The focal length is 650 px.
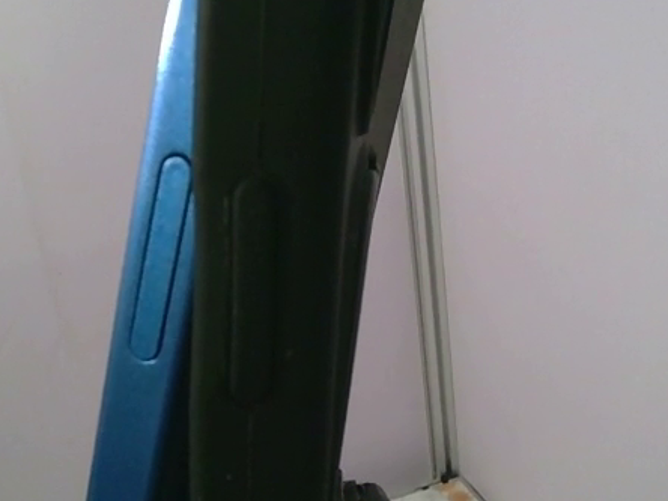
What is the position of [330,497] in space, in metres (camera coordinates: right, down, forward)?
(0.000, 0.024, 0.061)

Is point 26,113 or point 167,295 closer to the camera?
point 167,295

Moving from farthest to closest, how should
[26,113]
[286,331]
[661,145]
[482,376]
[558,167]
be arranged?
[482,376] → [26,113] → [558,167] → [661,145] → [286,331]

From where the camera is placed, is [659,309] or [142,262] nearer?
[142,262]

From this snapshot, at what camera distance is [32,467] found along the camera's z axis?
2.413 ft

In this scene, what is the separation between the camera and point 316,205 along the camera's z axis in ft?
0.173

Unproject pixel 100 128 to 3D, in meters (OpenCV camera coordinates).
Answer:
(-0.246, -0.127, 0.674)

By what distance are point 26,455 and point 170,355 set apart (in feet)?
2.590

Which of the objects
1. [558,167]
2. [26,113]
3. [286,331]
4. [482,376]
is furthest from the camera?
[482,376]

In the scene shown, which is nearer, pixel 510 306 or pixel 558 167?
pixel 558 167

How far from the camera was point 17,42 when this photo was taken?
632mm

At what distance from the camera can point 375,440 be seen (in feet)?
2.856

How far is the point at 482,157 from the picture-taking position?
0.676 meters

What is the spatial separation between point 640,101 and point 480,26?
21.4cm

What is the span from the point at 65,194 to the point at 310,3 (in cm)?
69.2

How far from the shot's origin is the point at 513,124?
0.612 metres

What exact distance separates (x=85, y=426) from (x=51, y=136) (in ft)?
1.110

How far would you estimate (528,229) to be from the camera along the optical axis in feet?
2.034

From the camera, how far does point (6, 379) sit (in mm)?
704

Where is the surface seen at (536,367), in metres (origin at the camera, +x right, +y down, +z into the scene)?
(0.202, 0.118, 0.651)

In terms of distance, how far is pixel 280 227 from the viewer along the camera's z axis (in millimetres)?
53

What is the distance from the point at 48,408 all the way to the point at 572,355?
22.52 inches
